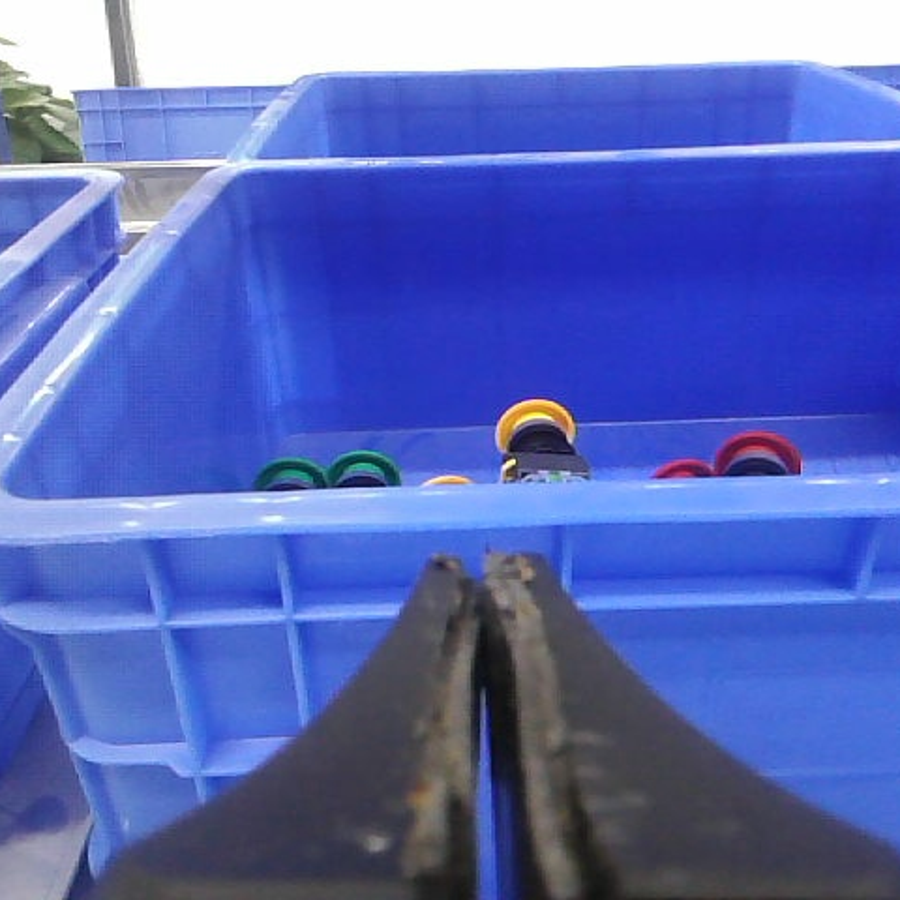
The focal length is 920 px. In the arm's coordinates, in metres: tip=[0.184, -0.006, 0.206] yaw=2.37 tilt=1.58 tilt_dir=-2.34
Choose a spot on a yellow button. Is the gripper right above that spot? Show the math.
Yellow button: pixel (533, 426)
Where the gripper would land: (472, 825)
Error right in the picture ≈ 0.030 m
Error up in the picture ≈ 0.304 m
Picture right, in the arm's axes = (cos(yaw), sin(yaw)) = (cos(2.37), sin(2.37)) = (-0.717, 0.697)
Picture up, in the arm's axes = (-sin(yaw), cos(yaw)) = (-0.697, -0.717)
Move = error right × picture right + error up × picture up = 0.030 × (-0.717, 0.697) + 0.304 × (-0.697, -0.717) = (-0.233, -0.197) m
New position = tip + move = (0.184, -0.006) + (-0.233, -0.197) = (-0.049, -0.203) m
Length of the move = √((-0.233)² + (-0.197)²) = 0.305 m
Lined up (within 0.02 m)? 0.305 ≥ 0.02, so no
